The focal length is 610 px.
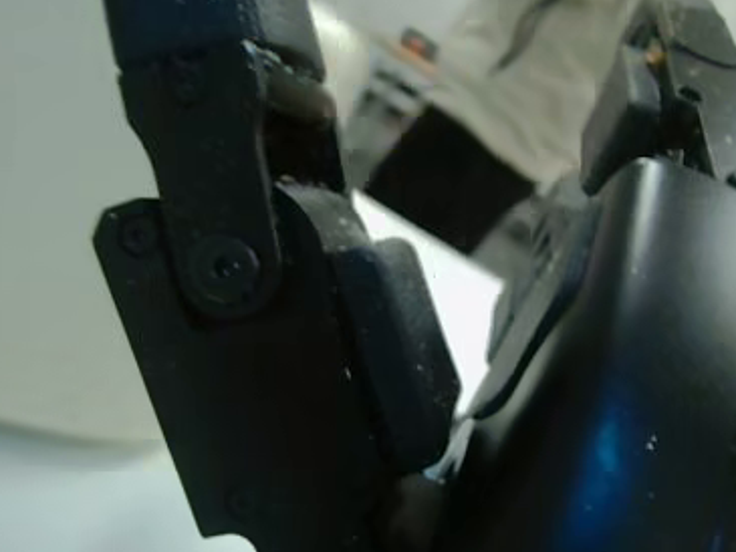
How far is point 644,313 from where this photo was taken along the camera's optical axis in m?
0.062

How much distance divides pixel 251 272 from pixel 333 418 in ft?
0.064

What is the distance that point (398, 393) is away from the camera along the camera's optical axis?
0.071 metres

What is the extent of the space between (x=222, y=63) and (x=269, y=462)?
47 mm

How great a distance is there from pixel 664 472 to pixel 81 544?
8.84 inches

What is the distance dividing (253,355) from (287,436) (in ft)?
0.034

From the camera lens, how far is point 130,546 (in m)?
0.228

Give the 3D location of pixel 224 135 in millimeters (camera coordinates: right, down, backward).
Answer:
(-16, -16, -74)

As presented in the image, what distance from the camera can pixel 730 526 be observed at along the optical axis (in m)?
0.052

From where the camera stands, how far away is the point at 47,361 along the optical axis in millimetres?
240

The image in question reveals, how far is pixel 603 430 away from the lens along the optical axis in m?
0.056

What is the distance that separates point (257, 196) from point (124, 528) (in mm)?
206

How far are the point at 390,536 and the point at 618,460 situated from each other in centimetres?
3.0

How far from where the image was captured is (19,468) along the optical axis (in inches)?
9.44

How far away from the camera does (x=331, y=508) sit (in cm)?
7.1

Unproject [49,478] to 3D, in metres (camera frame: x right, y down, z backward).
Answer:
(-0.119, 0.076, -0.241)

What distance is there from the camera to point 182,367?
0.076 metres

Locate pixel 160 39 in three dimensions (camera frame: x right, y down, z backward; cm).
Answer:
(-2.4, -2.8, -7.5)
